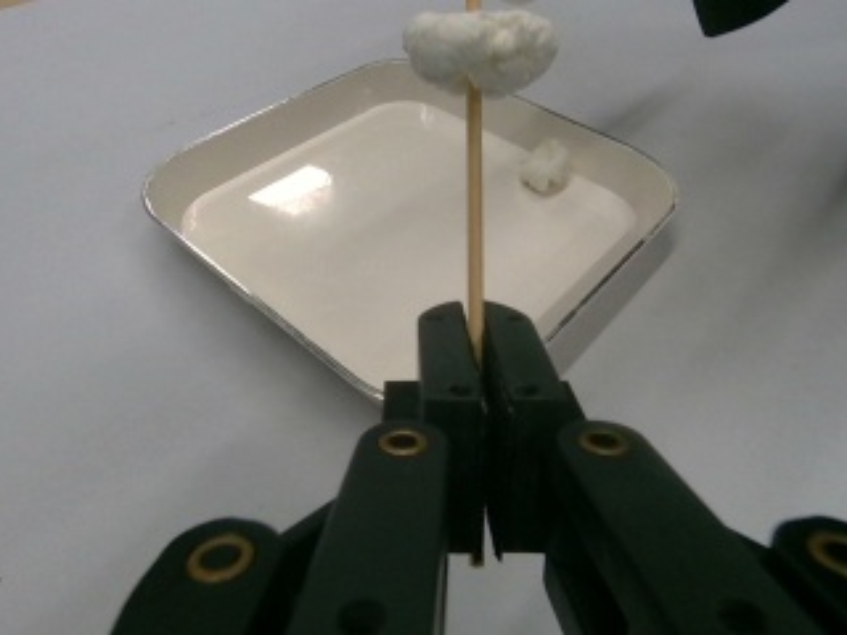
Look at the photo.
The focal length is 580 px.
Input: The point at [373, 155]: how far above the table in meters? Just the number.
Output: 0.000
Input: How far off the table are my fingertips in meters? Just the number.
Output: 0.049
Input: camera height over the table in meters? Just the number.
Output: 0.139
